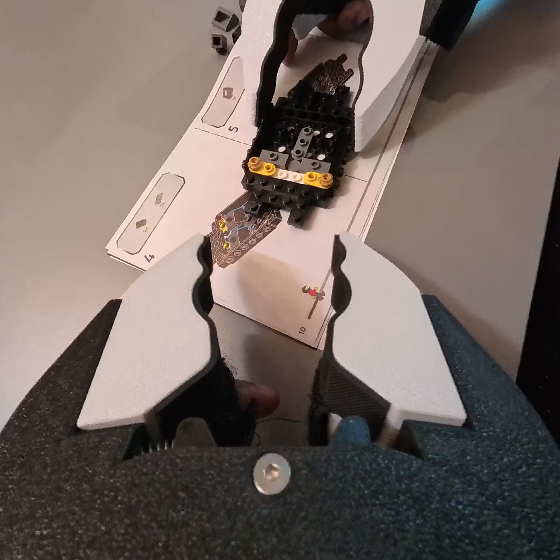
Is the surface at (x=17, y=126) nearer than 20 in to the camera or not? yes
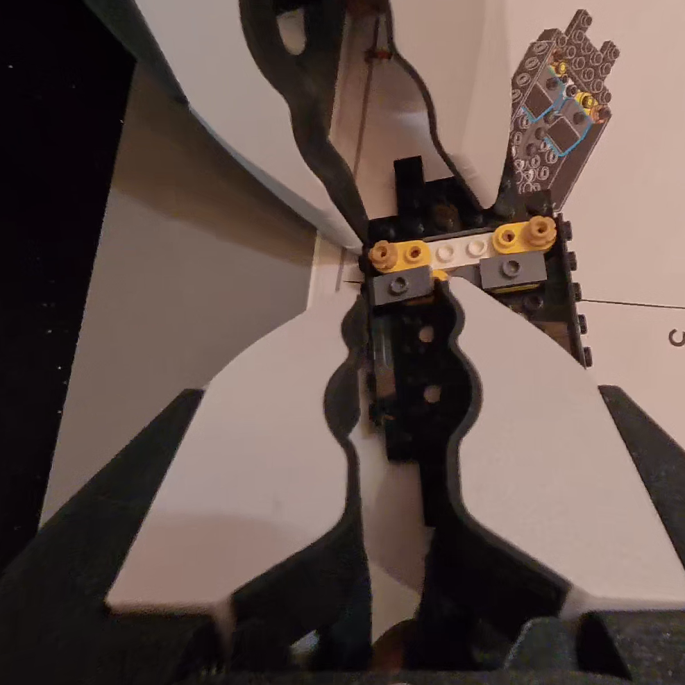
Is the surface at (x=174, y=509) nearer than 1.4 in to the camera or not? no
